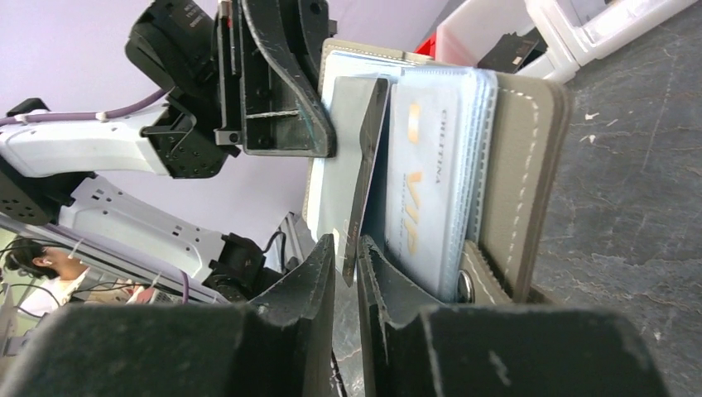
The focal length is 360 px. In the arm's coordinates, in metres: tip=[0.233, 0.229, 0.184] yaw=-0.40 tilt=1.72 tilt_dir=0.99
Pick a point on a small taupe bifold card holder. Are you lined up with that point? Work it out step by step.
Small taupe bifold card holder: at (532, 111)
Where the gripper would land if it went straight down: (349, 242)
Error right in the image ~ 0.083 m
Error up in the image ~ -0.033 m, ignoring height (the point only appears above the landing spot because of the viewpoint)
Image right, in the arm's axes = (cos(yaw), sin(yaw)) = (cos(-0.40), sin(-0.40)) = (0.921, -0.389)
Image up, in the arm's axes = (-sin(yaw), cos(yaw)) = (0.389, 0.921)
Move = error right * image right + error up * image up = 0.083 * (0.921, -0.389) + (-0.033) * (0.389, 0.921) = (0.064, -0.063) m
Target = tip + move = (0.233, 0.229) + (0.064, -0.063) = (0.297, 0.166) m
Length of the move = sqrt(0.064**2 + (-0.063)**2) = 0.090 m
Lined up (within 0.02 m)? 0.090 >= 0.02, so no
